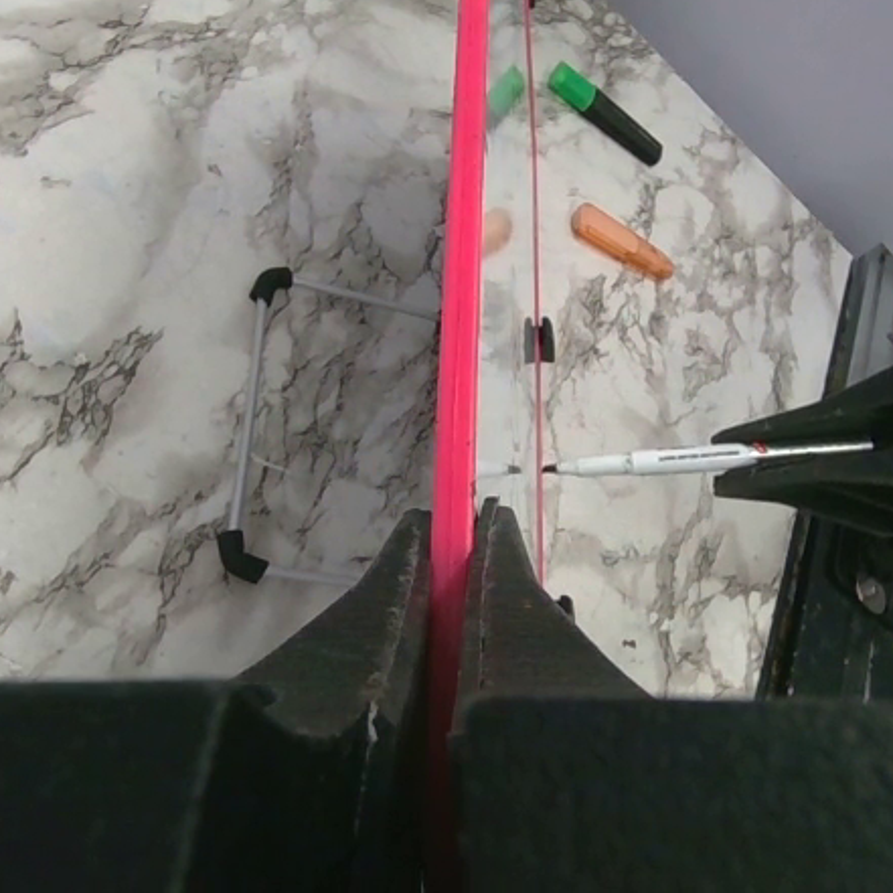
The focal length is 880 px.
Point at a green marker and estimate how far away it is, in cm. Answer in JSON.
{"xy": [570, 84], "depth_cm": 64.2}
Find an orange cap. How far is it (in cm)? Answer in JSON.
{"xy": [600, 229], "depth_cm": 59.0}
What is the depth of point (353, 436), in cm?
41.9
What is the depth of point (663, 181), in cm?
68.5
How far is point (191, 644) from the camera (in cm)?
33.8
